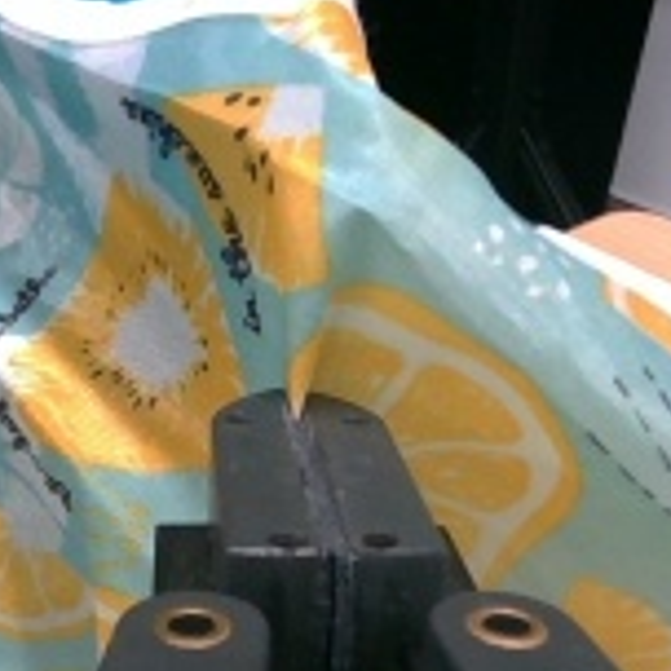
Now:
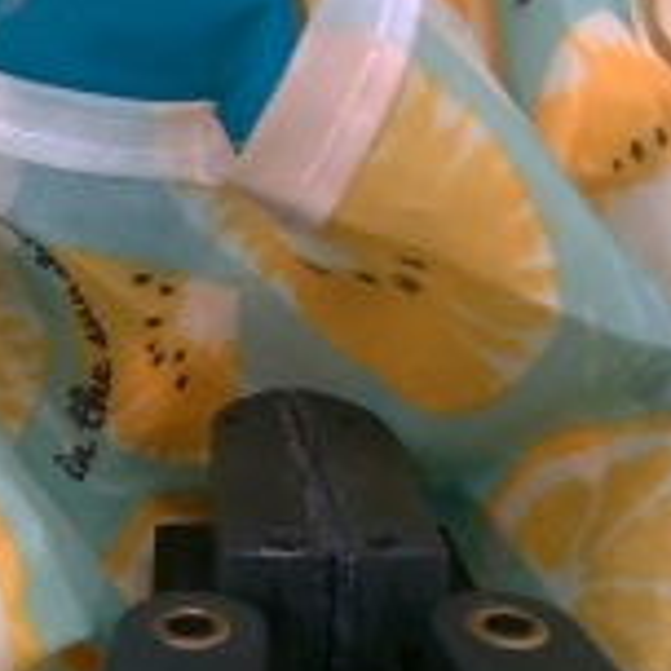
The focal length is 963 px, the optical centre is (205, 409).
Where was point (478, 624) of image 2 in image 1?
on the gripper
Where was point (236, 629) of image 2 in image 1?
on the gripper
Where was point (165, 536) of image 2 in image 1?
on the gripper
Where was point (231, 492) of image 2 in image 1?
on the gripper
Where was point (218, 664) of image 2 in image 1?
on the gripper
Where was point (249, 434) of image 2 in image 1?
on the gripper
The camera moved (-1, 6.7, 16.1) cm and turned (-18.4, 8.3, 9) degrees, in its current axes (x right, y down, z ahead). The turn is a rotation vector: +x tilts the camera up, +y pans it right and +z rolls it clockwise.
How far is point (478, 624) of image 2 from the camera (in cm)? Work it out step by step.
Match in image 1: it moves with the camera, so can't triangulate
Depth: about 7.0 cm
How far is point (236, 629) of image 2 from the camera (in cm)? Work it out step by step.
Match in image 1: it moves with the camera, so can't triangulate
Depth: about 7.0 cm
